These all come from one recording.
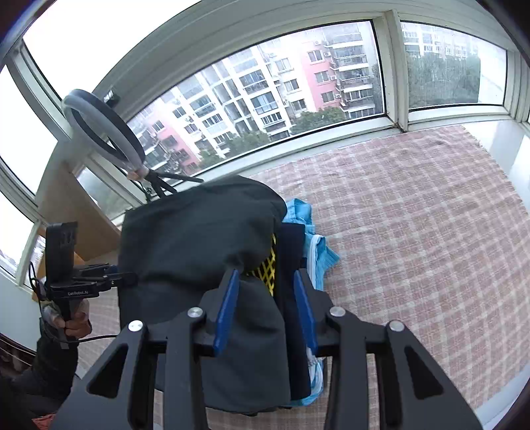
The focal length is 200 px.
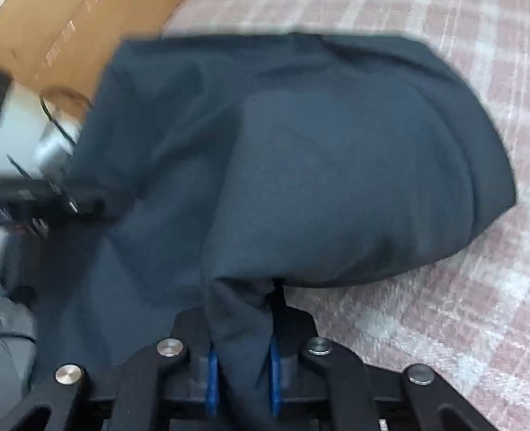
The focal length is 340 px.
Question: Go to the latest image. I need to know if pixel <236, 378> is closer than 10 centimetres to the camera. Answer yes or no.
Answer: Yes.

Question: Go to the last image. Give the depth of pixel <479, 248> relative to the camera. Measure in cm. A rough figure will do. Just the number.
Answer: 12

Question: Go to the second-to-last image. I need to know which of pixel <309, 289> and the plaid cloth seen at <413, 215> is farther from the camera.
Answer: plaid cloth seen at <413, 215>

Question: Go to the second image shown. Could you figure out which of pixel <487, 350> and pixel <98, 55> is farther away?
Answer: pixel <98, 55>

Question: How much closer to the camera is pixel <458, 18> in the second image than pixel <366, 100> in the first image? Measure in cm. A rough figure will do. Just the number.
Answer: 24

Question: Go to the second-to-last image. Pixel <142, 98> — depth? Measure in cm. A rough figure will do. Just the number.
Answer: 32

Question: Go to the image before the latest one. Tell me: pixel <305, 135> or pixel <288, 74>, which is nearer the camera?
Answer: pixel <288, 74>

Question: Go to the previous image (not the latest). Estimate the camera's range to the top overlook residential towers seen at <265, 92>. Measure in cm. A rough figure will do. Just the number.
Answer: 39

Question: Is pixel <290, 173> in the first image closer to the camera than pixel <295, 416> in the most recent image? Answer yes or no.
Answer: No.

